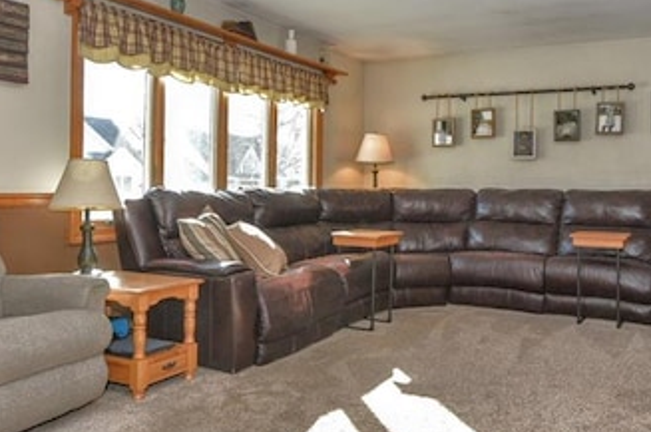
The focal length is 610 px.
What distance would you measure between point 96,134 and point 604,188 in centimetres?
411

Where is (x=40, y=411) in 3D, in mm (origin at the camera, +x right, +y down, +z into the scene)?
(-1016, 712, 2407)

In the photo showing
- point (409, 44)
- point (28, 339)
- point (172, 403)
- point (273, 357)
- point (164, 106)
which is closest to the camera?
point (28, 339)

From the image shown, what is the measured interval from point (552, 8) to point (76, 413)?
3.92m

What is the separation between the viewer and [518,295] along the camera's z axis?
14.7ft

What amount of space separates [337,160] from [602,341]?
3.28 metres

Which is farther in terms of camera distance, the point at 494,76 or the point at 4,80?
the point at 494,76

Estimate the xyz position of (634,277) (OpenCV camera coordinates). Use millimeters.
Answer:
(2136, 427, 3967)

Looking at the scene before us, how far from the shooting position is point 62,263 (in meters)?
3.62

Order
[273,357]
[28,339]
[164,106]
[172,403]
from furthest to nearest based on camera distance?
[164,106], [273,357], [172,403], [28,339]

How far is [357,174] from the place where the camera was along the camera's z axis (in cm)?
626

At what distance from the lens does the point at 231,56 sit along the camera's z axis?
4.53m

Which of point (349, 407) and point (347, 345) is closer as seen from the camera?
point (349, 407)

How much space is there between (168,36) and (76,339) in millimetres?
2196

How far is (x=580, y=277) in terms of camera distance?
13.5 ft

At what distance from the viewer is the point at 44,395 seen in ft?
7.90

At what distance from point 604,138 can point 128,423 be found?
4.49m

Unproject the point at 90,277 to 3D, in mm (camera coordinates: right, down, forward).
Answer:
(-972, 261, 2765)

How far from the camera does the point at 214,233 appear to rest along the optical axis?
11.6 feet

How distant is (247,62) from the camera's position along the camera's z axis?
469cm

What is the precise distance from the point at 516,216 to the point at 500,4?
1.76m

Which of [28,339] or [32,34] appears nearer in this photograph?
[28,339]

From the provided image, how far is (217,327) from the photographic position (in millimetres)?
3162
